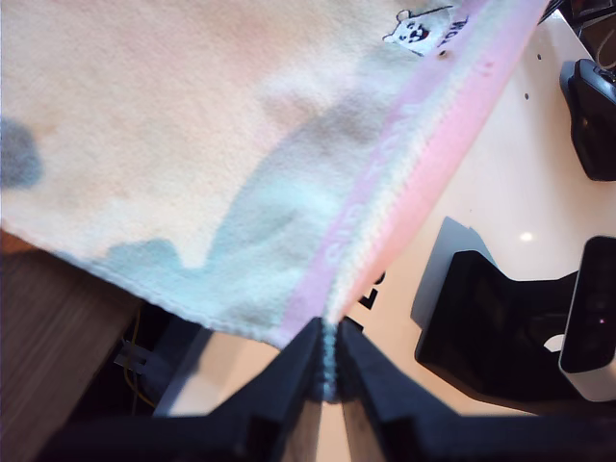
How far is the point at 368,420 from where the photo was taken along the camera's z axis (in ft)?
0.273

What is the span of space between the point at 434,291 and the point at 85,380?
8.17 inches

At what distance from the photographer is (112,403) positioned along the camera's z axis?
18.4cm

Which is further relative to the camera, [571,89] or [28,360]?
[571,89]

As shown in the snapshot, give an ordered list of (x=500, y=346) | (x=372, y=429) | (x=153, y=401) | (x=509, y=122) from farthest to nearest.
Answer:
(x=509, y=122)
(x=500, y=346)
(x=153, y=401)
(x=372, y=429)

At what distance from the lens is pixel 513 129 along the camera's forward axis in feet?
1.185

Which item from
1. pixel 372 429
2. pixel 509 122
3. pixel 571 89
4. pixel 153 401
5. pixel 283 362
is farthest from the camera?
pixel 571 89

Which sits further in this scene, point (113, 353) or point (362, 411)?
point (113, 353)

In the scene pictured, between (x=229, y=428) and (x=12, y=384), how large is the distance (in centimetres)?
15.3

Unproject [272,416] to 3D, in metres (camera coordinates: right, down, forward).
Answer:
(-0.007, 0.032, 0.078)

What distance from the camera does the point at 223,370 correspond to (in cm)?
20.6

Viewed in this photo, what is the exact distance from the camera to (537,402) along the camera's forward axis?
0.247 m

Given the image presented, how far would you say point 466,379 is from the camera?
0.268 meters

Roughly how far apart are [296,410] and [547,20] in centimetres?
46.0

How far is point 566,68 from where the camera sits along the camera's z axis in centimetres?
42.2

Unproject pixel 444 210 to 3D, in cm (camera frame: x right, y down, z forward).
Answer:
(9.1, -1.8, 30.6)

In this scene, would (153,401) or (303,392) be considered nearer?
(303,392)

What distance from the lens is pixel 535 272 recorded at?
0.357m

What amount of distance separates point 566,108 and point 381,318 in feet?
0.979

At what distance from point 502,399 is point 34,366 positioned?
24.6 cm

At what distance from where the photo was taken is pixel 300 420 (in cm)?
9.0

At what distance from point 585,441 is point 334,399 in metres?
0.070

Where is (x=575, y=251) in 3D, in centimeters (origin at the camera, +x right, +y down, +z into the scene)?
(23.5, 1.4, 39.5)
